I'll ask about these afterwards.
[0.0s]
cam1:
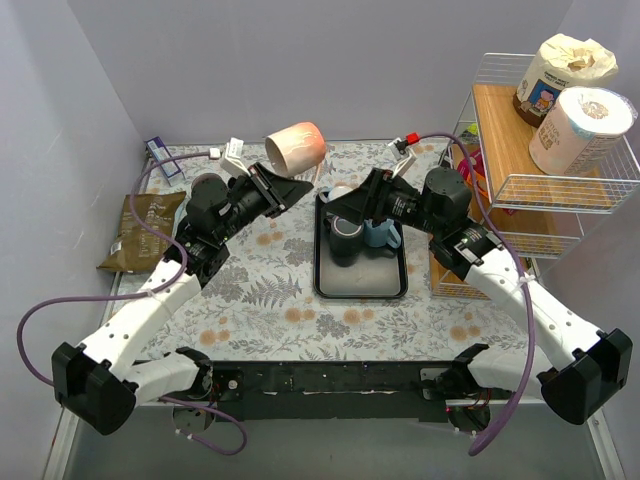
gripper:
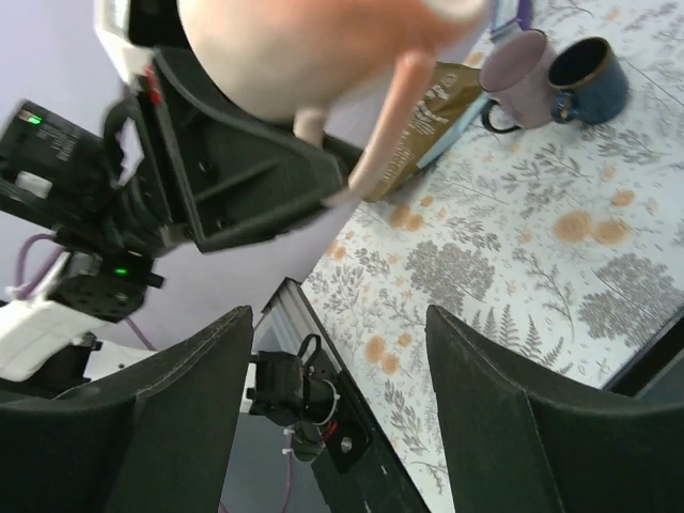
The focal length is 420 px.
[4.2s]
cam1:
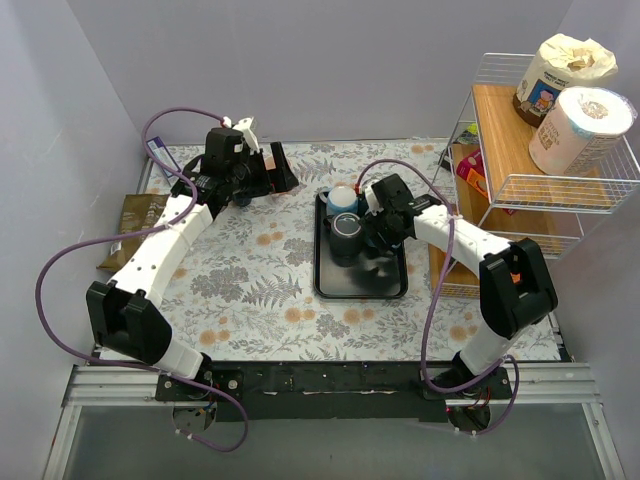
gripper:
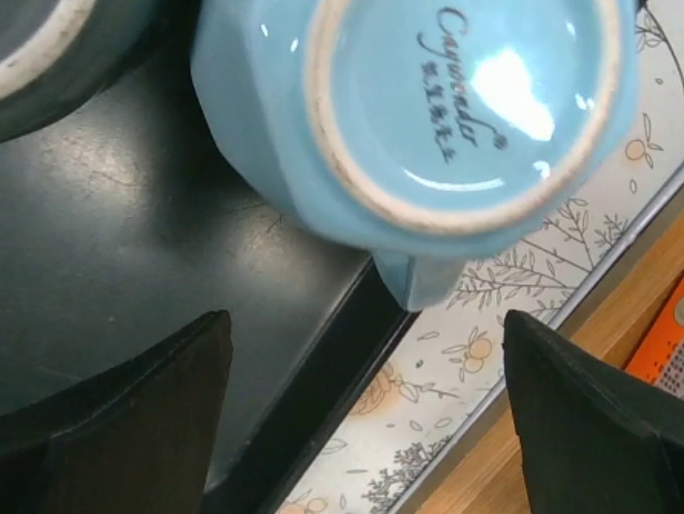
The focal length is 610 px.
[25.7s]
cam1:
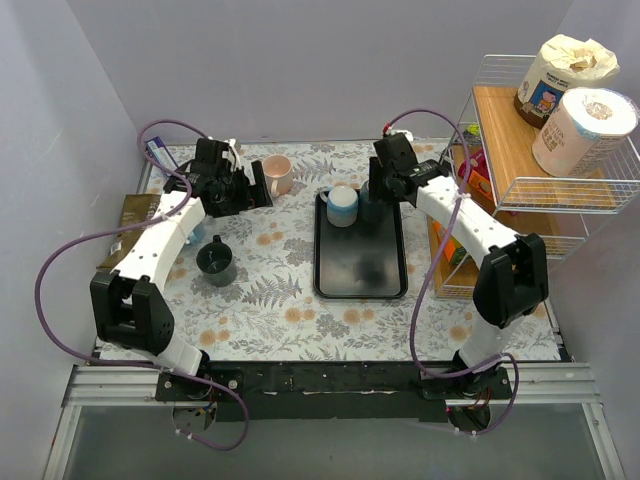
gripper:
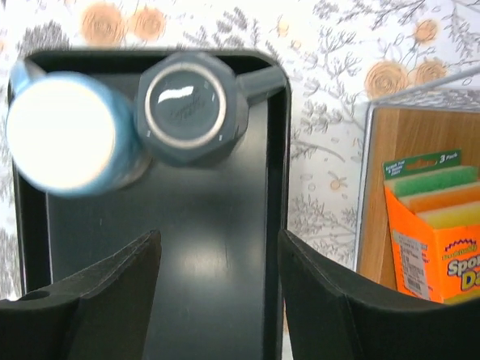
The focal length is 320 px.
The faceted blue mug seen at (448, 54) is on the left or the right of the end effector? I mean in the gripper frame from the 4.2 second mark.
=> right
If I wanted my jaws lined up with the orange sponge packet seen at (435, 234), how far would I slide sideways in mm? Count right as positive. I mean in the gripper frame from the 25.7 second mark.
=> +153
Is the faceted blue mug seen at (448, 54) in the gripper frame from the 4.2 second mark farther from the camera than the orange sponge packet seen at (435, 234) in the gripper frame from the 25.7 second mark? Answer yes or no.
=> No
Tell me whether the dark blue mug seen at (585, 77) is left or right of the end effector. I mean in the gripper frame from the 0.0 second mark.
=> right
